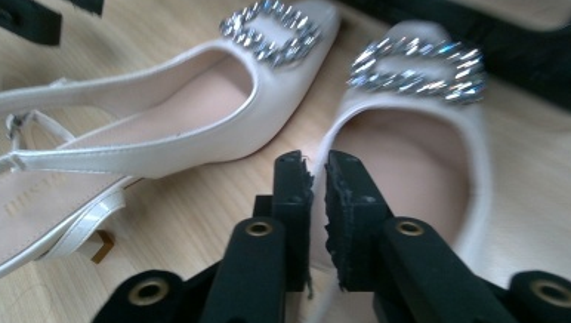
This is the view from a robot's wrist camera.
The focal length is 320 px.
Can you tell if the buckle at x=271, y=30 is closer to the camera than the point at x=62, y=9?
yes
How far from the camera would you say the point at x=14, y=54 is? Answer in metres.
~0.319 metres
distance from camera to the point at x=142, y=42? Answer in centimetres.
~27.2 centimetres
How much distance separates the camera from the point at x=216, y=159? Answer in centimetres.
~18.0 centimetres
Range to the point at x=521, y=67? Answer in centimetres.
~16.2 centimetres
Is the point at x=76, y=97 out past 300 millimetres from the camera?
no
